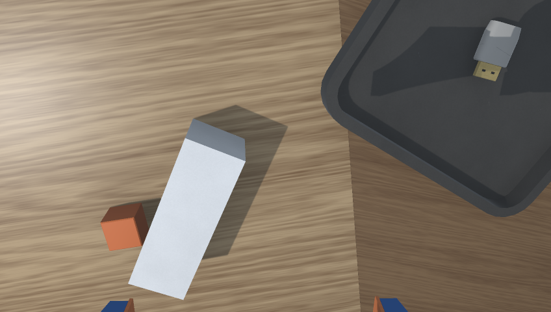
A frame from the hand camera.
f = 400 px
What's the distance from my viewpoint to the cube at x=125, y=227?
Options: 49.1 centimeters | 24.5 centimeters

24.5 centimeters

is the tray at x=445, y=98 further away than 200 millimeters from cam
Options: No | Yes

Yes

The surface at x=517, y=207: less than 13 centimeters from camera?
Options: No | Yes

No

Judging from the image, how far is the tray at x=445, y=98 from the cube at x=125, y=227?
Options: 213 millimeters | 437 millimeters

213 millimeters

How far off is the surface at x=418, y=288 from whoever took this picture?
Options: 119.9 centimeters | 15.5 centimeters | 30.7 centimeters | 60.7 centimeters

30.7 centimeters

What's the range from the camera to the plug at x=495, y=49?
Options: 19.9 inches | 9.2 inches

9.2 inches

